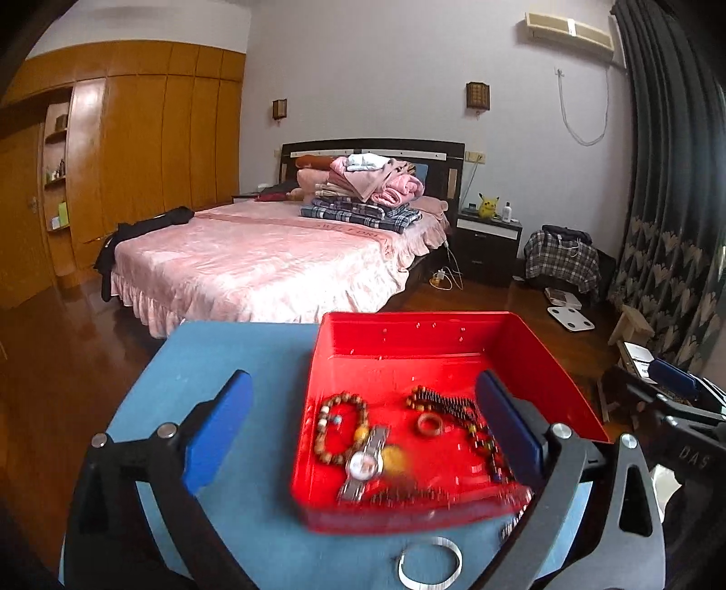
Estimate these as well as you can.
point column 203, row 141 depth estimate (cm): 252.6
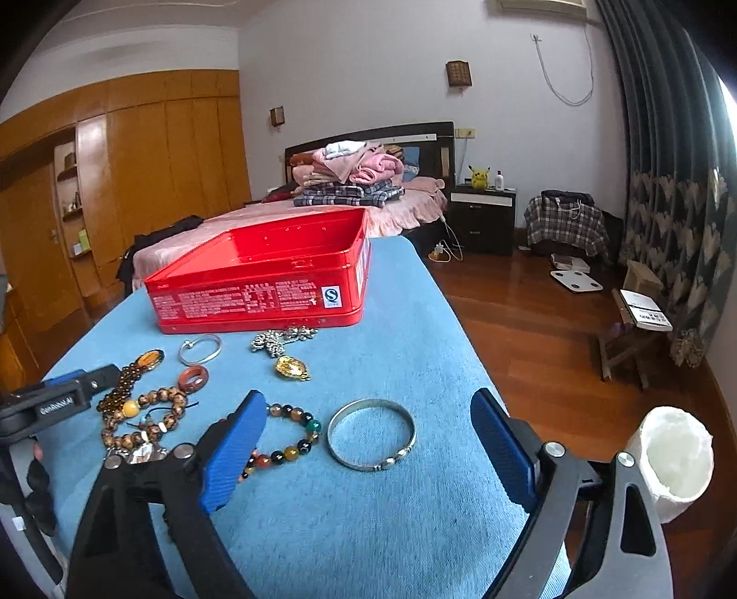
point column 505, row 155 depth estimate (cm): 181.2
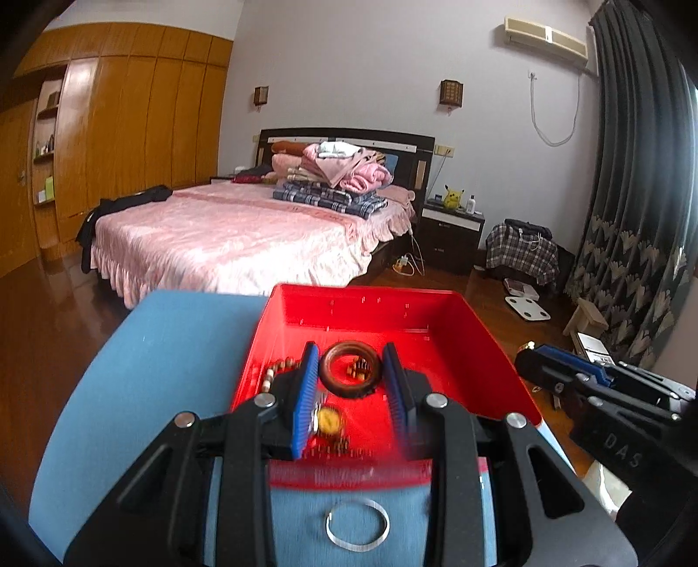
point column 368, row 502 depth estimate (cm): 15.9
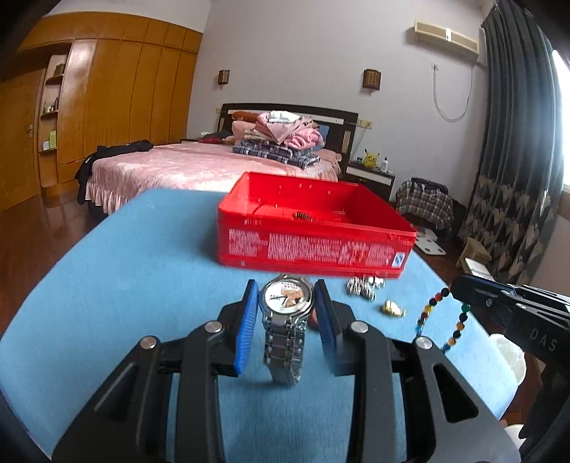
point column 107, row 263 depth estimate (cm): 20.1
